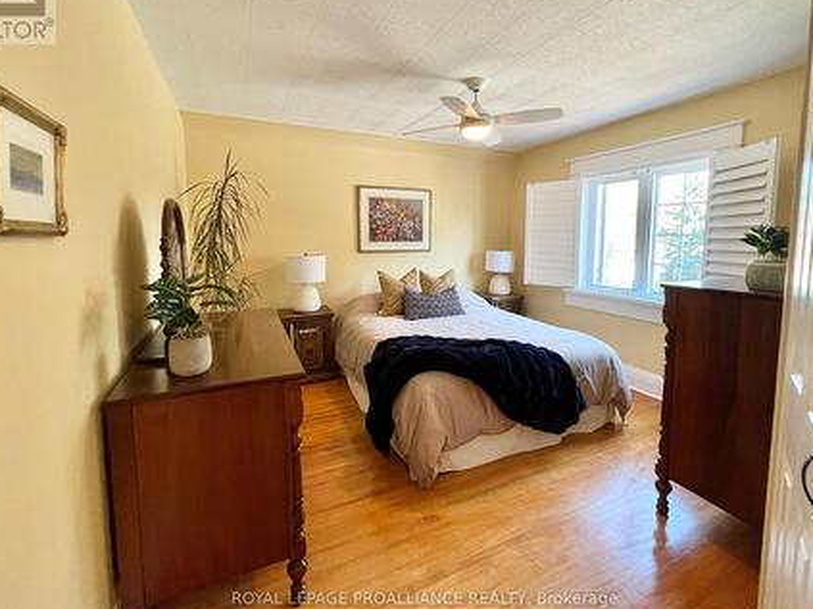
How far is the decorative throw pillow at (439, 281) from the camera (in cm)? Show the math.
Edges: (419, 283), (455, 281)
True span ≈ 36.9 cm
Span in the image = √((455 − 419)² + (283 − 281)²) = 36 px
Focal length ≈ 400 px
Depth = focal length × true span / span in the image = 400 × 36.9 / 36 = 410.0 cm
